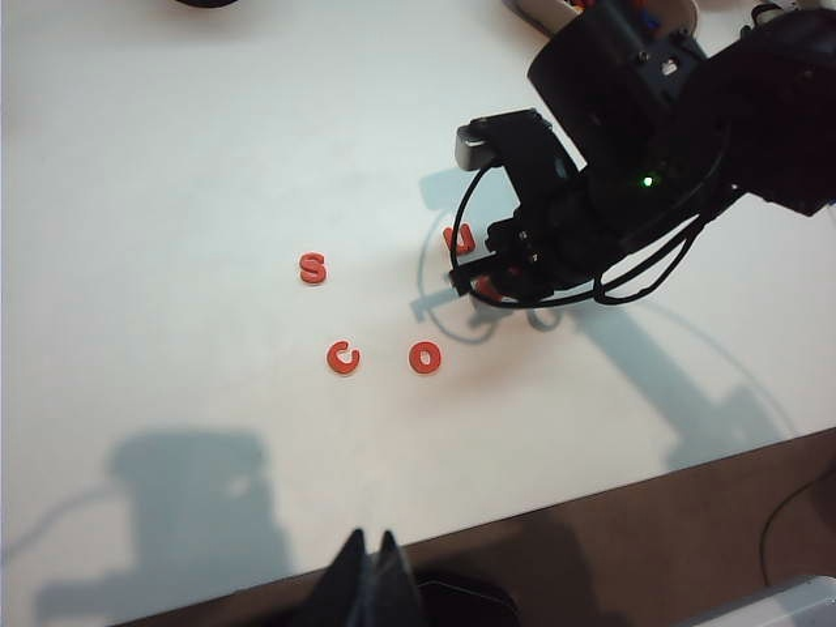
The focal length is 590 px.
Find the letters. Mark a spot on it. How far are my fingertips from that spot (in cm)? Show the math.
Where the fingertips would meet: pixel (371, 553), depth ≈ 9.5 cm
Letters: pixel (342, 357), depth ≈ 44.3 cm
Ahead = object depth - fingertip depth = 44.3 - 9.5 = 34.8 cm
Right of the fingertips ≈ -5.5 cm
Down from the fingertips ≈ -0.6 cm
Straight-line distance = sqrt(ahead^2 + right^2 + down^2) = sqrt(34.8^2 + (-5.5)^2 + (-0.6)^2) = 35.2 cm
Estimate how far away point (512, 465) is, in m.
0.45
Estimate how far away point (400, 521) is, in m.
0.42
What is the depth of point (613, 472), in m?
0.46
